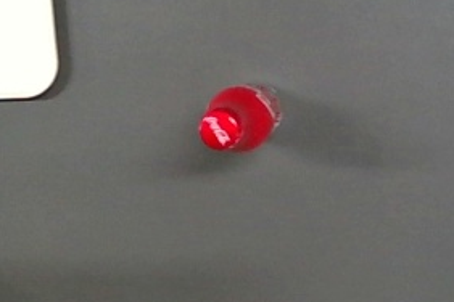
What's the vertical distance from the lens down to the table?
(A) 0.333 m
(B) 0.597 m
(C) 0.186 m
(B)

